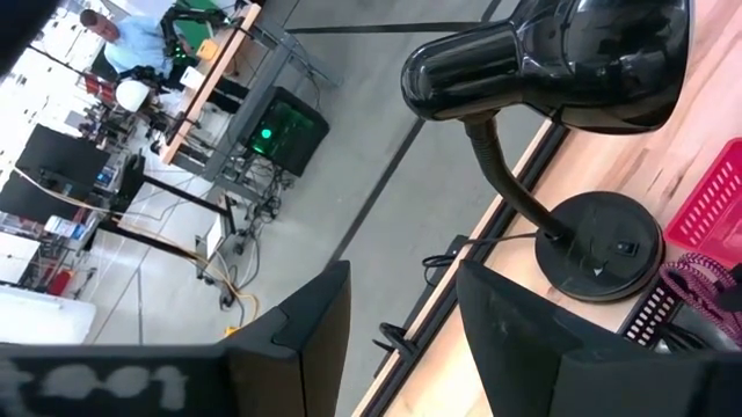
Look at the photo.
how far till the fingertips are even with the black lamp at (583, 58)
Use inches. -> 5.5in
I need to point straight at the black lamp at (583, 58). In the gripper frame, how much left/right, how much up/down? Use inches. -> right by 4.4in and up by 2.6in
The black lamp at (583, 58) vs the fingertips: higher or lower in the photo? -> higher
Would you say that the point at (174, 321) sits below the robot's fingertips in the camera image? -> yes
